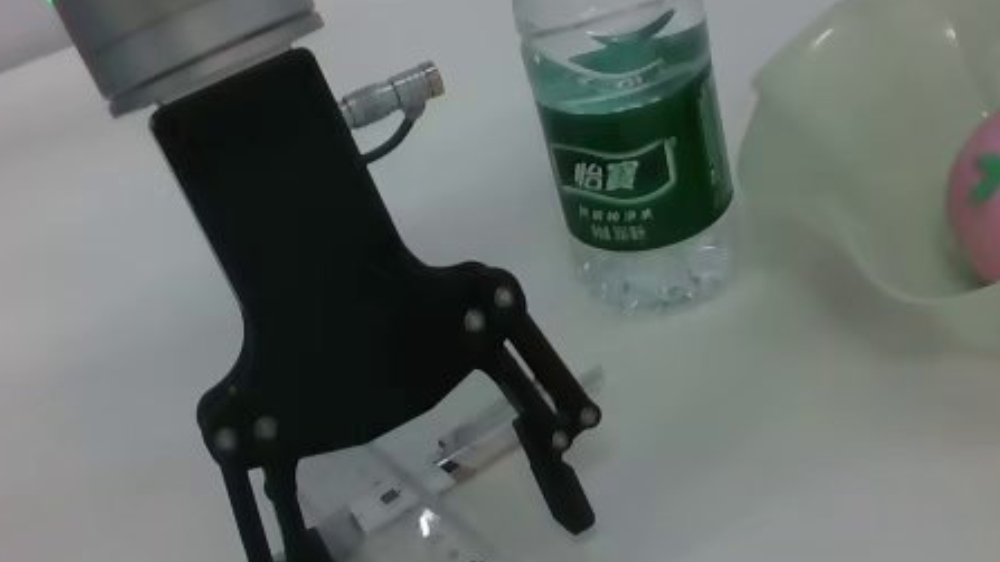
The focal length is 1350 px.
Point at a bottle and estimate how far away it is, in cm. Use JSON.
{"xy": [609, 7], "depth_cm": 40.4}
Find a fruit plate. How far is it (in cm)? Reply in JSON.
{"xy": [873, 101], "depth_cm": 48.3}
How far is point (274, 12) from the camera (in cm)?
28.9
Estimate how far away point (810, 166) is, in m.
0.453
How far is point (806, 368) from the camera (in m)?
0.427
